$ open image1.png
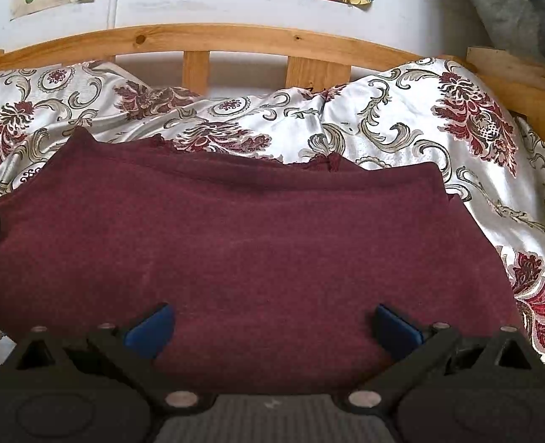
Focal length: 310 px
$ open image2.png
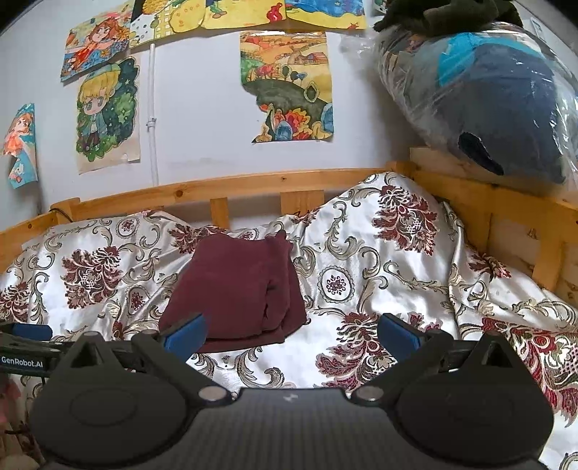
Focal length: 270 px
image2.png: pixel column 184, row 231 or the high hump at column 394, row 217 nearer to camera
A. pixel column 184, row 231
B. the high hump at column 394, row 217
B
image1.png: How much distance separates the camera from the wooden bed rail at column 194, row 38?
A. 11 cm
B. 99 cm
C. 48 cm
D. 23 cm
C
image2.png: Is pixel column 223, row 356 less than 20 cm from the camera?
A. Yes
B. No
B
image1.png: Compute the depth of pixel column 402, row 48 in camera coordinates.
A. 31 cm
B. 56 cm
B
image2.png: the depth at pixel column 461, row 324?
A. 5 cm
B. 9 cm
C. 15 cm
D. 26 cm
D
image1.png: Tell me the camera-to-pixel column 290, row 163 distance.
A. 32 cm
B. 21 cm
A
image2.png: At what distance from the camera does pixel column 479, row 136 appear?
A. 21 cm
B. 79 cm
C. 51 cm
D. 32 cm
D
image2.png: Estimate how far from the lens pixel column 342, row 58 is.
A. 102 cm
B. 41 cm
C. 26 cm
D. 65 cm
D
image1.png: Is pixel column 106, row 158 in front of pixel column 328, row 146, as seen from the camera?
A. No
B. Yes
B
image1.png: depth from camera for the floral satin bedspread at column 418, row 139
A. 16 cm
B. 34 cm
B
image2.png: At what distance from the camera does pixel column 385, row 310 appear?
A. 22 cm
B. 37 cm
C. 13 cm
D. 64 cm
B
